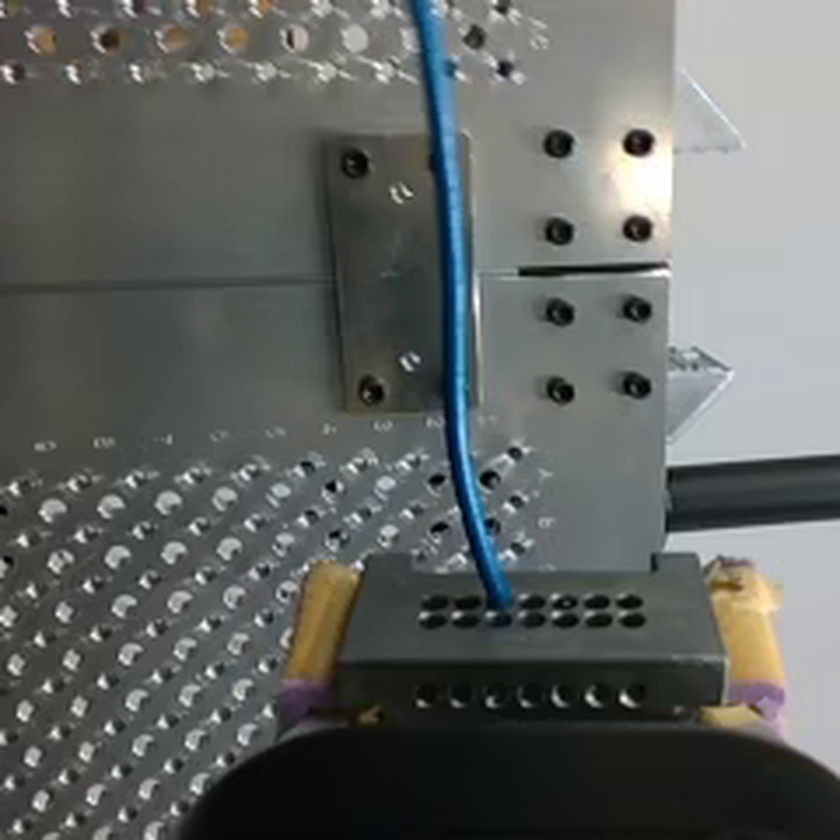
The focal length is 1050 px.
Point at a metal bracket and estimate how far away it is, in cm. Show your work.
Position in the image: (376, 166)
Endpoints: (374, 138), (400, 410)
Span in pixels = sqrt((400 - 374)^2 + (410 - 138)^2) = 273 px
Physical span ≈ 9.6 cm
Depth = focal length * physical span / span in pixels = 1050 * 9.6 / 273 = 36.9 cm
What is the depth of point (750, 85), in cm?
39.7
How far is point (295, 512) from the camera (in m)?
0.400
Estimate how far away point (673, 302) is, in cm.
42.7
